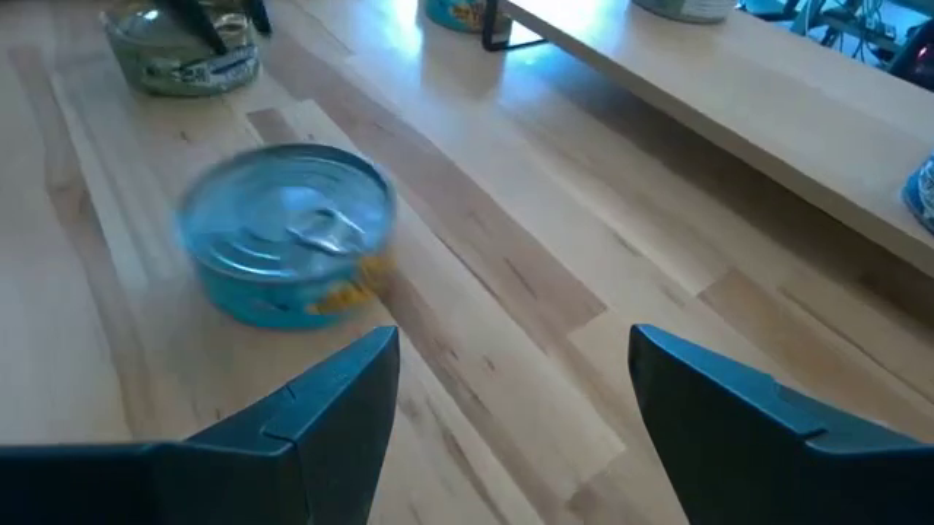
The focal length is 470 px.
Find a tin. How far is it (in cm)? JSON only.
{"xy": [288, 235], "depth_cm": 18.2}
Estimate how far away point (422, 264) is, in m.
0.225
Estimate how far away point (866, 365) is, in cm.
21.7
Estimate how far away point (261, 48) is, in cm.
35.1
